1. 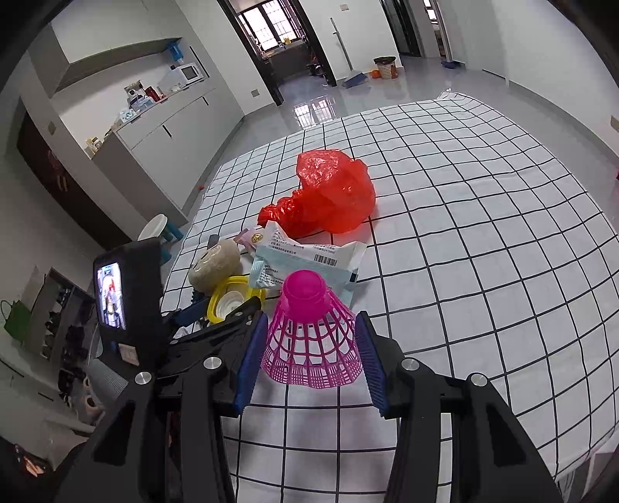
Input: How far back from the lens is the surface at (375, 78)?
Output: 217.2 cm.
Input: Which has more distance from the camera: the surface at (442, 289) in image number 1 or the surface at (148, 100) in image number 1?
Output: The surface at (148, 100) in image number 1.
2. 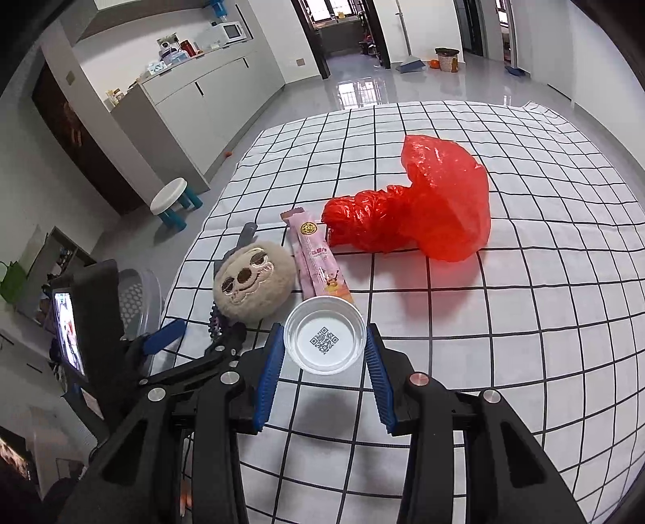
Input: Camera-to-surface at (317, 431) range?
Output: 14.8 cm.
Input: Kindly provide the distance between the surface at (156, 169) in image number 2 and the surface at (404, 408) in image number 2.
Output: 172.7 cm.
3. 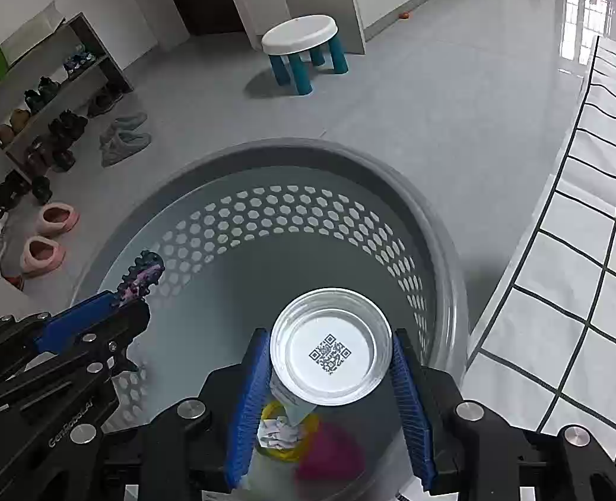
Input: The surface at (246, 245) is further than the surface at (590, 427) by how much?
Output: 21.4 cm.
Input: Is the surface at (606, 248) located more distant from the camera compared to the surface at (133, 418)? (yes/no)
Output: No.
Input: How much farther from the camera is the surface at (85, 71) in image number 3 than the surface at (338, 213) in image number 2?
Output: 130.3 cm.
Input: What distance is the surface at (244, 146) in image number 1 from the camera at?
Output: 196.4 cm.
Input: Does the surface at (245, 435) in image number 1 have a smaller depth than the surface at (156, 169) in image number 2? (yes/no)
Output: Yes.
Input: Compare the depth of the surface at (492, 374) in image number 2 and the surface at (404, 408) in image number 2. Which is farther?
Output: The surface at (492, 374) in image number 2.
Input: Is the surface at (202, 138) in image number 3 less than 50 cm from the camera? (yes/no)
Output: No.
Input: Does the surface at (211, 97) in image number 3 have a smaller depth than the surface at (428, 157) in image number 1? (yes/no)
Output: No.
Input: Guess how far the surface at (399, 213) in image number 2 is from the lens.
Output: 17.7 cm.
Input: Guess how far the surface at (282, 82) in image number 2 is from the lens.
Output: 227.2 cm.
